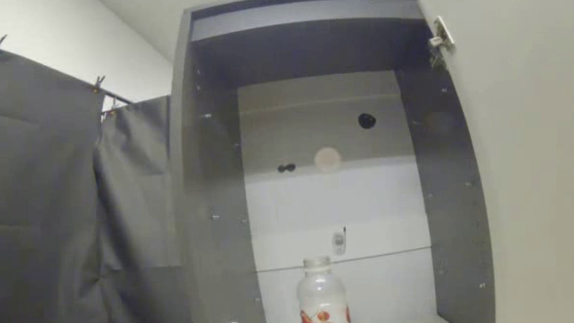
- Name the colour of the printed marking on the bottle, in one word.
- Orange
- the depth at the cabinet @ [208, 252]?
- The cabinet @ [208, 252] sits about 36.6 cm away.
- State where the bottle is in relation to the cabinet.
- The bottle is at the bottom of the photo, in front of or inside the open cabinet.
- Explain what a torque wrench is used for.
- A torque wrench is used to tighten a bolt or nut to a specific torque.
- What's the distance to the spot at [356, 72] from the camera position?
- I'd say 69.8 cm.
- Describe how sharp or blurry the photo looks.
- The photo is somewhat soft and low in detail.
